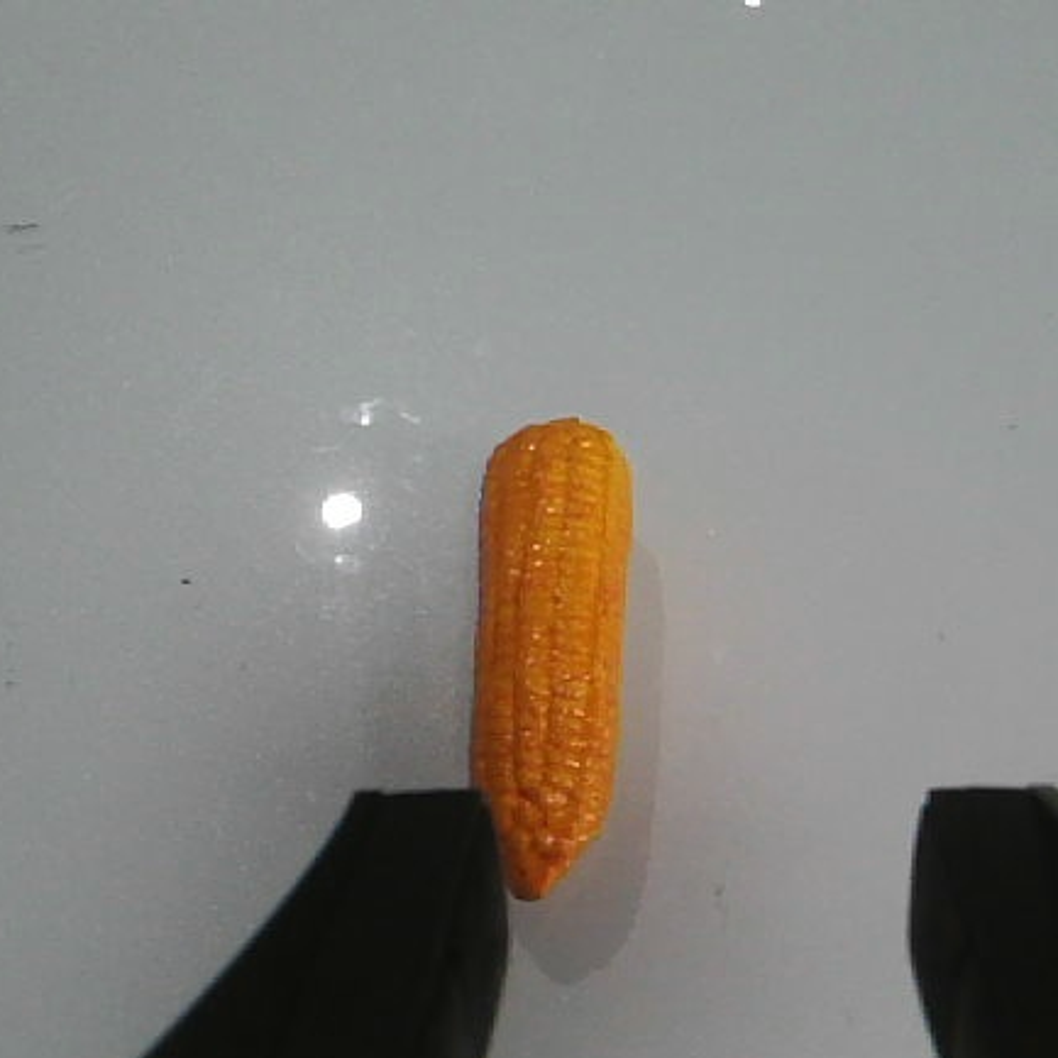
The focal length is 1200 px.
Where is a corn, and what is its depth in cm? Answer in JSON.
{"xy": [553, 648], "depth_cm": 32.0}
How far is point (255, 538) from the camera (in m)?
0.376
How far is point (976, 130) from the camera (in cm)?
48.2
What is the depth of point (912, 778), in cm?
35.2
